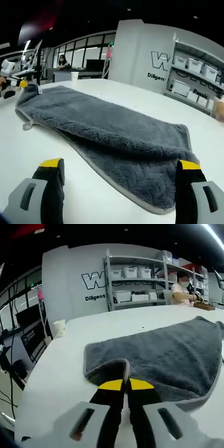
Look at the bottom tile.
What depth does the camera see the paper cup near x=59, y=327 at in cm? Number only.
48

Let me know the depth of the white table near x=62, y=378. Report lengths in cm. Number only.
22

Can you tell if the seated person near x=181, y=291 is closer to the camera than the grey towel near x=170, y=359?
no

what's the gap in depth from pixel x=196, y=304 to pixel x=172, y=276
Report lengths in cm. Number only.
129

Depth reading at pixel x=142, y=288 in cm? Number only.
263

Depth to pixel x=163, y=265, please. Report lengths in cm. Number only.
210

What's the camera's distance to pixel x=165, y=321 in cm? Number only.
51

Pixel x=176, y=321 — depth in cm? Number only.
48

